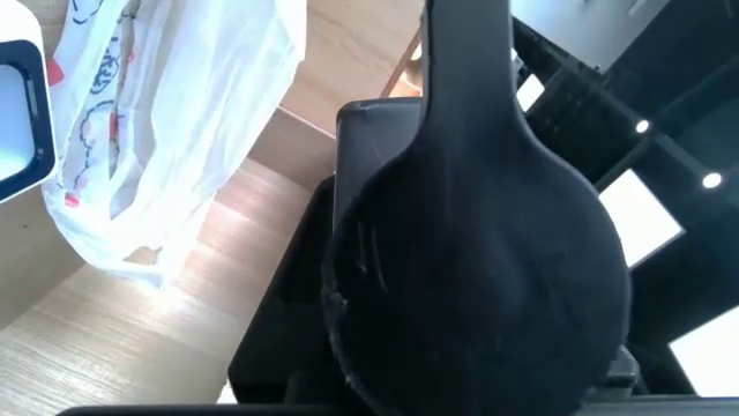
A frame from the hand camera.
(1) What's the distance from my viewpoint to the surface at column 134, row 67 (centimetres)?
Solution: around 37.3cm
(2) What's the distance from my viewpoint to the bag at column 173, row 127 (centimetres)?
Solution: around 42.7cm
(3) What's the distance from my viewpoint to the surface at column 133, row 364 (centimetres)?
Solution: around 42.9cm
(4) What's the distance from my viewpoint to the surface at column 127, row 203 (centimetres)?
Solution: around 43.7cm
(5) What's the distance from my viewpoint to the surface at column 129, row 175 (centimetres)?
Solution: around 44.1cm
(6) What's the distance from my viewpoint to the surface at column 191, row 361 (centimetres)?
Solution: around 46.2cm
